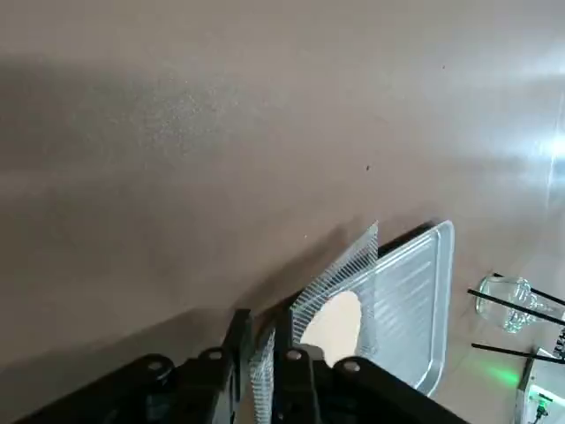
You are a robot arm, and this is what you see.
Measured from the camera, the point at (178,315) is 15.9 cm away.
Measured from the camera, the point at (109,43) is 12.1 cm away.
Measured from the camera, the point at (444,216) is 35.5 cm away.
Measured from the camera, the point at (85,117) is 12.0 cm away.
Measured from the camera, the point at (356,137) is 22.9 cm away.
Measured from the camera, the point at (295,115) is 18.9 cm away.
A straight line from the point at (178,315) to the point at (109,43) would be 11.5 cm long.
